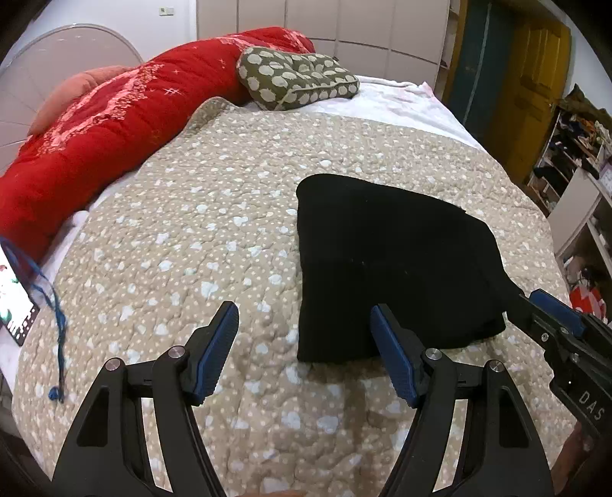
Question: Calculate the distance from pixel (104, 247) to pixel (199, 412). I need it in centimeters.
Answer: about 22.2 cm

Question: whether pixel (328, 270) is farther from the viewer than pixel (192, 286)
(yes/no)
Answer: no

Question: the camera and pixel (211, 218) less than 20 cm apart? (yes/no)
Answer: no

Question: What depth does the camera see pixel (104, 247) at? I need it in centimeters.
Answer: about 21.1 cm

